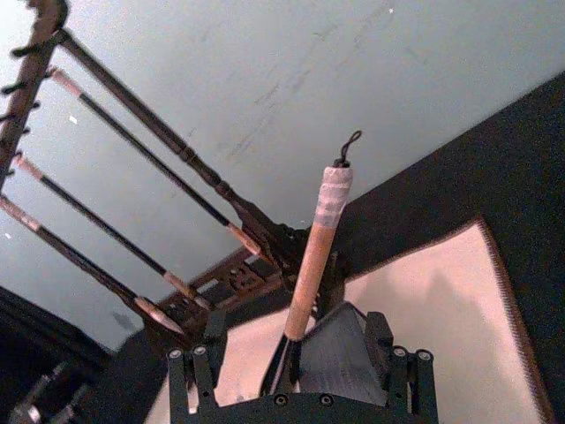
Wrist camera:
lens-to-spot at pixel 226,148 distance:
0.484m.
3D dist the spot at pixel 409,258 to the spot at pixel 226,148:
0.288m.
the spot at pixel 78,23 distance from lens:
0.422m.
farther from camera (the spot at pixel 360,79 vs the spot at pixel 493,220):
The spot at pixel 360,79.
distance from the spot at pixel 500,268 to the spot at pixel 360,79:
0.246m.
